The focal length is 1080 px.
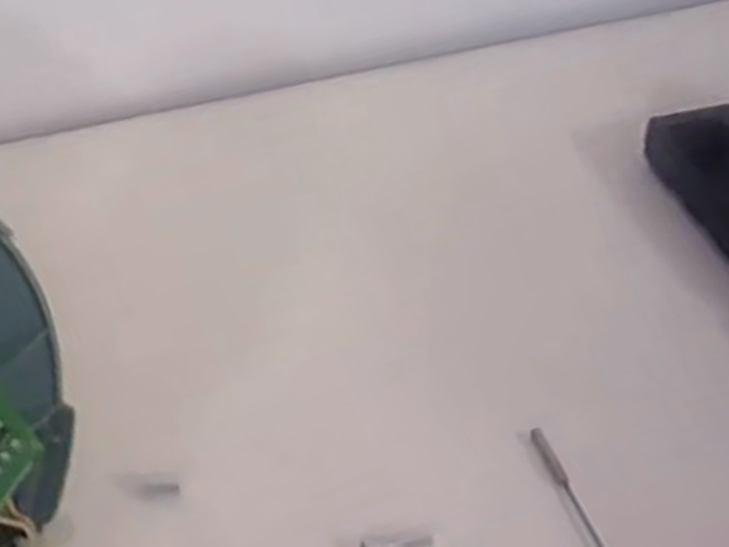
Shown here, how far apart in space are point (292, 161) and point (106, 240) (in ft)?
0.401

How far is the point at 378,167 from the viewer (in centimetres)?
63.9

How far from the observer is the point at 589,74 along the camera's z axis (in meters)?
0.756

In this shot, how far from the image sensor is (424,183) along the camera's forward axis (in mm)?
636

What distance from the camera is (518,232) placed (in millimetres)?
645

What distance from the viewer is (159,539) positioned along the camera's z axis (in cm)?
50.4

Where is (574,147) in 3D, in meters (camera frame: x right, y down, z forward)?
(0.135, -0.081, 0.704)

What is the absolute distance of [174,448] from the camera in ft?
1.734

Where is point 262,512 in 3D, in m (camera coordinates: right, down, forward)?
(-0.050, 0.115, 0.517)

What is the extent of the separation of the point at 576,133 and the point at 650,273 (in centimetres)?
11.7

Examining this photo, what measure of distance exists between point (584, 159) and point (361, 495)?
0.286 meters

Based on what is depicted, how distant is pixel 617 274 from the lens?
64.1cm

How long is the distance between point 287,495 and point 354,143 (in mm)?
229

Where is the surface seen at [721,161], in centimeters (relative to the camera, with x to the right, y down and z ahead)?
(22.3, -7.1, 68.8)

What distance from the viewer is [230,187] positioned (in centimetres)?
63.5

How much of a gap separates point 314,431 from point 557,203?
21.9 centimetres

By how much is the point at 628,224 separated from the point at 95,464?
355mm

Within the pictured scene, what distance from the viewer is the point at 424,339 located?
584 millimetres
